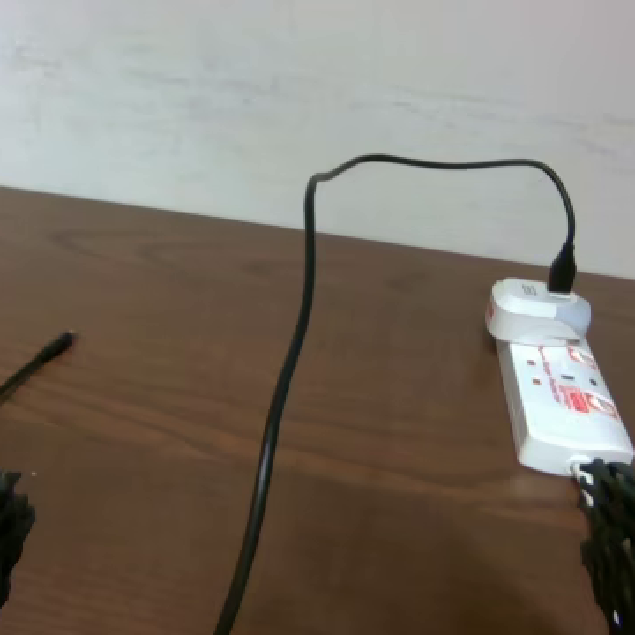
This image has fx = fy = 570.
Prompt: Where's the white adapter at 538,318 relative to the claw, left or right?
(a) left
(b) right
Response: (b) right

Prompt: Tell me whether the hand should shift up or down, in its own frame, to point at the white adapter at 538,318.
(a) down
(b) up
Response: (a) down

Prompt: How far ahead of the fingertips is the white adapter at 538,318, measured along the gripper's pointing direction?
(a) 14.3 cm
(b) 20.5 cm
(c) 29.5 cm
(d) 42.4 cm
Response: (c) 29.5 cm

